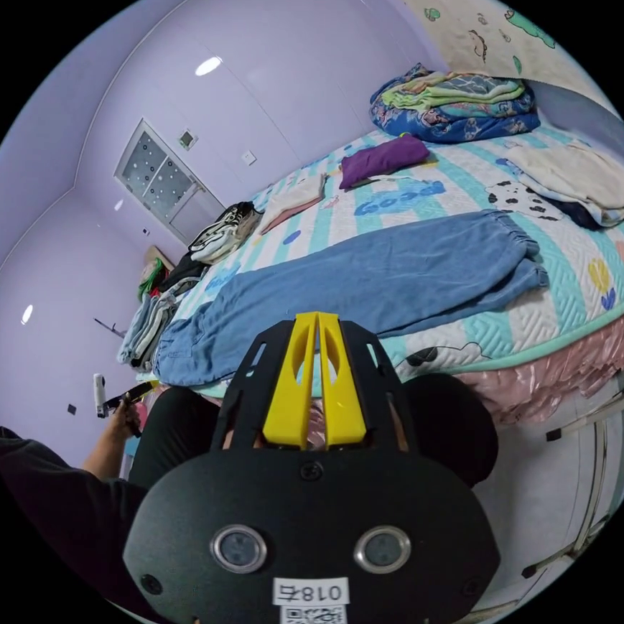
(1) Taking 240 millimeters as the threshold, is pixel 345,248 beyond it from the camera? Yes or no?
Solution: yes
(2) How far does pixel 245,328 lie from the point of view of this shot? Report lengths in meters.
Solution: ~0.511 meters
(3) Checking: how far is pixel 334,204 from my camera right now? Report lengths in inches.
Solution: ~28.3 inches
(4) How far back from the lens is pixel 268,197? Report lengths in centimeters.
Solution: ~155.2 centimeters
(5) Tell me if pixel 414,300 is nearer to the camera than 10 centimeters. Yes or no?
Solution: no
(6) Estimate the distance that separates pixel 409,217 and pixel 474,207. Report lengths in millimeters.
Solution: ~167 millimeters
